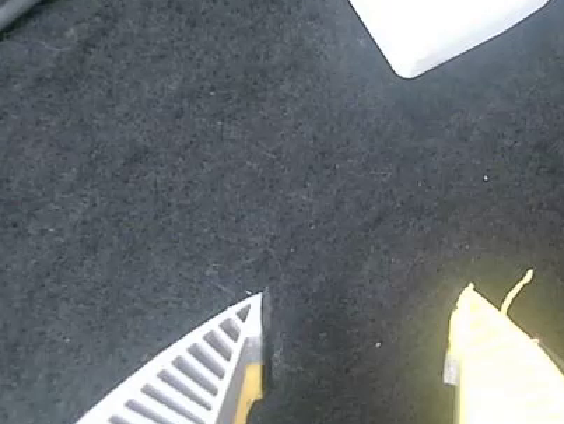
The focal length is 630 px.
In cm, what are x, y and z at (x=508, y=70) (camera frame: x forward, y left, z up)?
(16.4, -5.9, 3.7)

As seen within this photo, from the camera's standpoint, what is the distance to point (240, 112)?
0.159m

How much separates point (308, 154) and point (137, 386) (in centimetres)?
7.7

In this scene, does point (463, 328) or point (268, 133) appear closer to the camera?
point (463, 328)

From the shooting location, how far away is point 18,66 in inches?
6.36

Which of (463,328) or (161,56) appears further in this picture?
(161,56)

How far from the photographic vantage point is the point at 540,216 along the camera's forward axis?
15.4 cm

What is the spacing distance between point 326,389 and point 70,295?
0.203 feet

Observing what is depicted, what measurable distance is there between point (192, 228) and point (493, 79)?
8.6 cm

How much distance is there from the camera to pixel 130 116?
0.159 meters

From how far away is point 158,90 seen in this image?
0.527 feet

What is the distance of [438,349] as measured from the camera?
0.146 m

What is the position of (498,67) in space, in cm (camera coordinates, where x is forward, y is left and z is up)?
(16.4, -5.7, 3.8)

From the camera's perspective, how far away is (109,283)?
14.9 cm

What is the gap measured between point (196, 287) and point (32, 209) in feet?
0.138

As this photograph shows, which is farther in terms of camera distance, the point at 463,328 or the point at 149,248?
the point at 149,248

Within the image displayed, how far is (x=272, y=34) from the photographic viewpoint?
0.540ft

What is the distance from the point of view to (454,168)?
157mm

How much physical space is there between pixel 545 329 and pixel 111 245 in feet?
0.342

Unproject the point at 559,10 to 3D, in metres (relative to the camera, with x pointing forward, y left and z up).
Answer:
(0.169, -0.075, 0.055)

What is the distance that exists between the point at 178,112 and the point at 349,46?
47 millimetres
